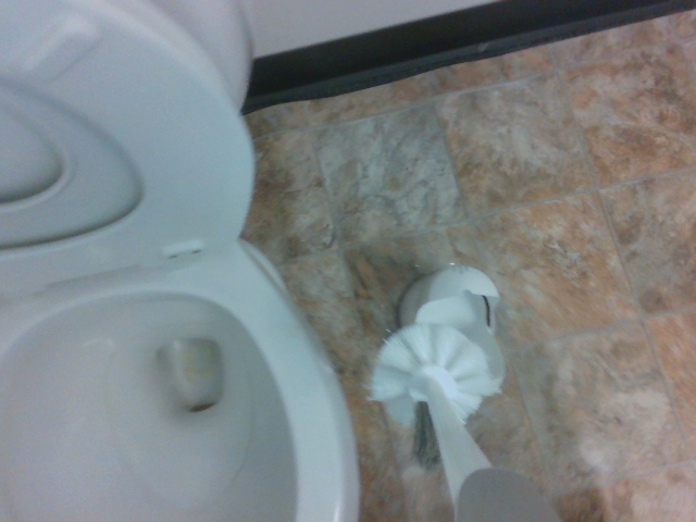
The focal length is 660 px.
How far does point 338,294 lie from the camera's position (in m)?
0.97

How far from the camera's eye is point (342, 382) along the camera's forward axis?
3.106ft

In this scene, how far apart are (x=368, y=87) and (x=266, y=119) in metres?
0.17

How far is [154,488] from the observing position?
2.429ft

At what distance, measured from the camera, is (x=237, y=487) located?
72.2cm

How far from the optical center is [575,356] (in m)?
0.94

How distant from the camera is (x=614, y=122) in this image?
1.01 m

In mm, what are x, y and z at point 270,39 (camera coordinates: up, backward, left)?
(260, -802, 95)

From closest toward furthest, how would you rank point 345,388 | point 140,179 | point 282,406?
point 140,179 → point 282,406 → point 345,388

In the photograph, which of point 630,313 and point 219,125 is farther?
point 630,313

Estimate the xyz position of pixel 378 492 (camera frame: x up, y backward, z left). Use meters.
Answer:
(-0.329, -0.916, -0.041)

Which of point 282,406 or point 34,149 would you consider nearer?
point 34,149

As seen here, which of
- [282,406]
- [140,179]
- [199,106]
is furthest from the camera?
[282,406]

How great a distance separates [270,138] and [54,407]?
50.9 centimetres

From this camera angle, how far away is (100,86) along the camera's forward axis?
359 mm

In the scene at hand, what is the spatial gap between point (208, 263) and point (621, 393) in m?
0.63

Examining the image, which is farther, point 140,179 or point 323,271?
point 323,271

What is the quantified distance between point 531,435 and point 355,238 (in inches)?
14.72

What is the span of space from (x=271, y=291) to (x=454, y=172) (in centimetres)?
48.4

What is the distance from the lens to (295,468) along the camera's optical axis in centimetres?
56.9

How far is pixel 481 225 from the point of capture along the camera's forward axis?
38.79 inches

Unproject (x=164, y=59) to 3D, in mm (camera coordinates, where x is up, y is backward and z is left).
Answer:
(104, -354, 98)

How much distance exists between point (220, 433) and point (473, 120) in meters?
0.59
